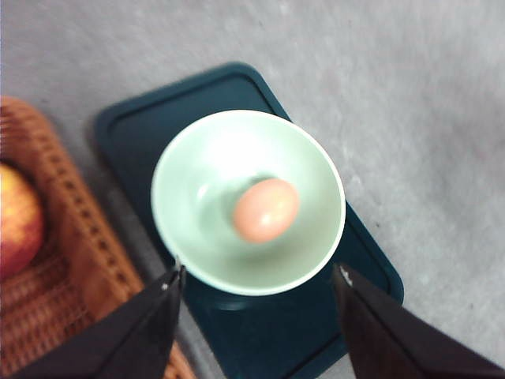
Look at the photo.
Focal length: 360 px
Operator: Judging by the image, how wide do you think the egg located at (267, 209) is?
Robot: About 0.058 meters.
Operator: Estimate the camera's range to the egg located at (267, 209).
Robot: About 0.277 meters.
